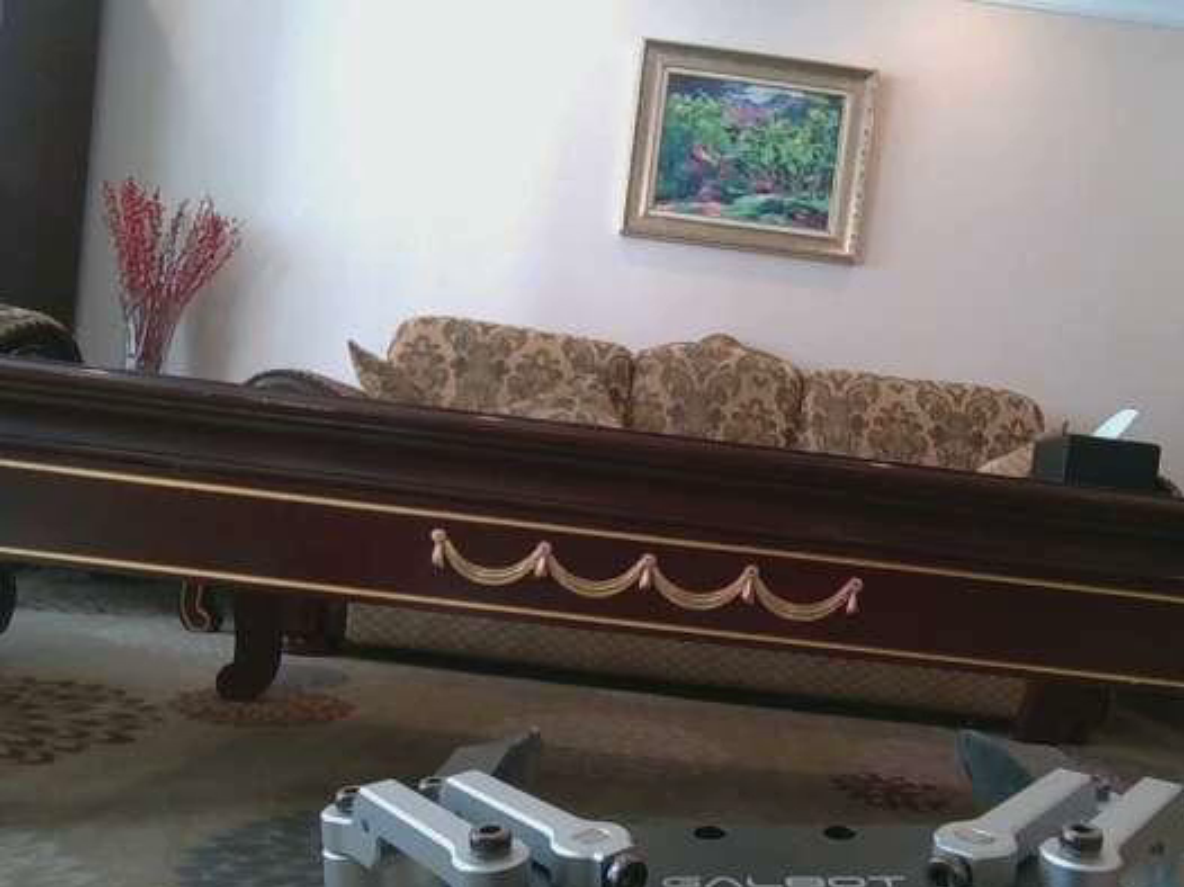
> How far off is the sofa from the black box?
I get 1.74 meters.
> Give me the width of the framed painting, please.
roughly 0.80 meters
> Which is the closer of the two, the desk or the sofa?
The desk sits closer.
